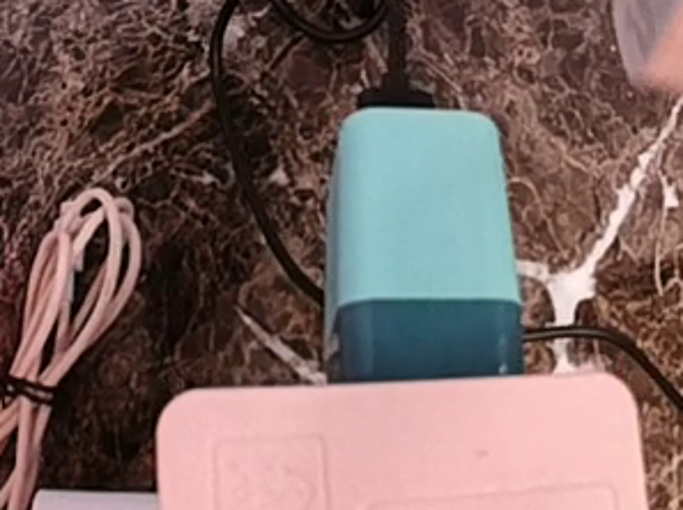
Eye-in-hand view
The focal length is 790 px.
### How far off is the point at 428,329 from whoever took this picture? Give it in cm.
10.6

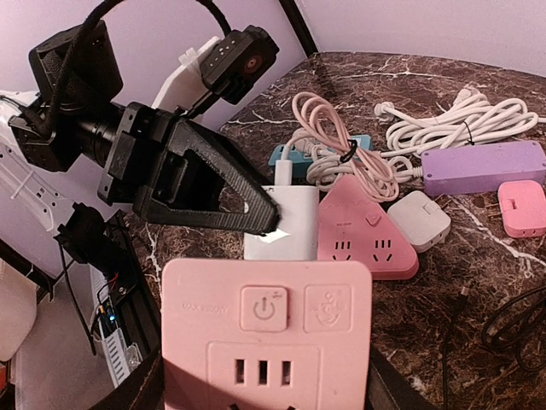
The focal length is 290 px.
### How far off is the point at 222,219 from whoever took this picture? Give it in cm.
16.1

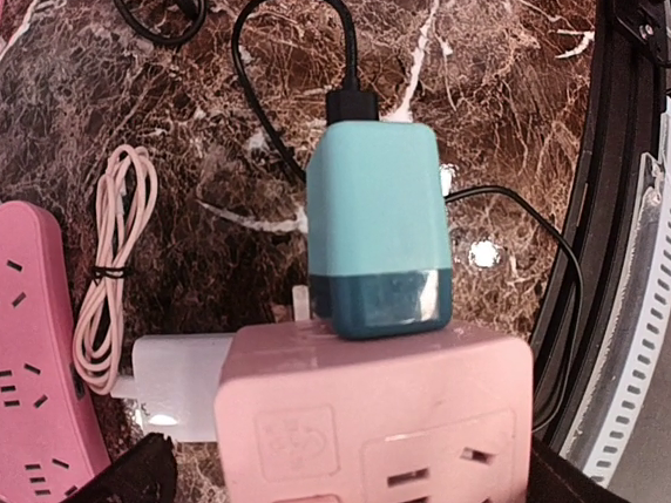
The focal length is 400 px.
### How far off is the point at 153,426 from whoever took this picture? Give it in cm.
13.1

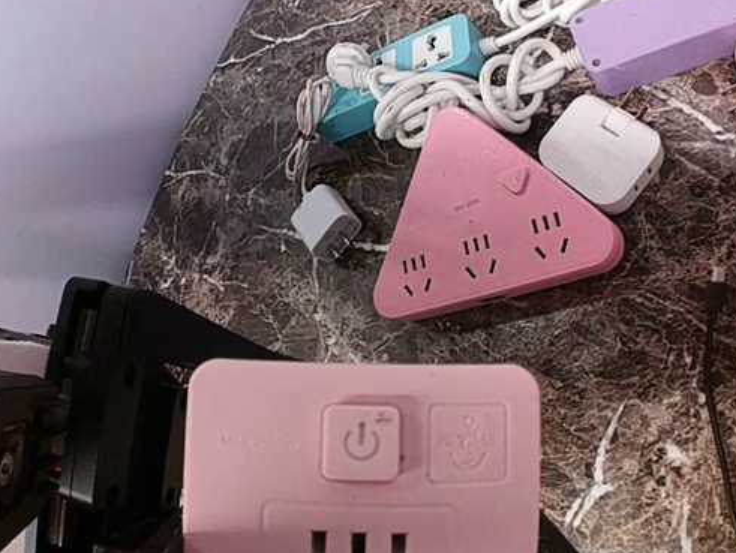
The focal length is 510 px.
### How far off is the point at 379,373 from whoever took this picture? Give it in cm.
7.9

